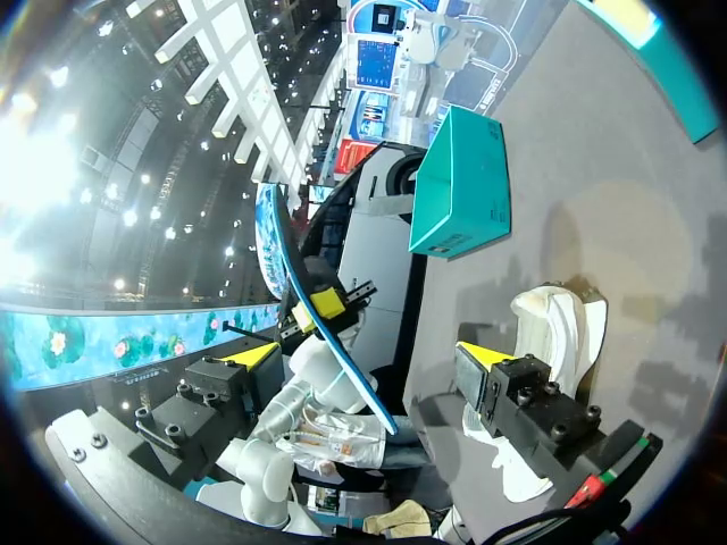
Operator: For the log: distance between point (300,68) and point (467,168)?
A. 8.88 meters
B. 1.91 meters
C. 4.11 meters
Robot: A
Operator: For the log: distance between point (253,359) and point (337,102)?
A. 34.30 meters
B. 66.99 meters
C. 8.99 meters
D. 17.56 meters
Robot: C
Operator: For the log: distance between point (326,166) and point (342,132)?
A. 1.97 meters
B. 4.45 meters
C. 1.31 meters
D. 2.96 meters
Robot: C
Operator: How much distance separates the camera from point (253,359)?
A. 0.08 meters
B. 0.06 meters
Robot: A
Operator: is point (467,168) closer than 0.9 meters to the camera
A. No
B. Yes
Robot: B
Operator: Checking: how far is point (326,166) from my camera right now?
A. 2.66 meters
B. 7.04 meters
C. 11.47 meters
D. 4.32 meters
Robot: B
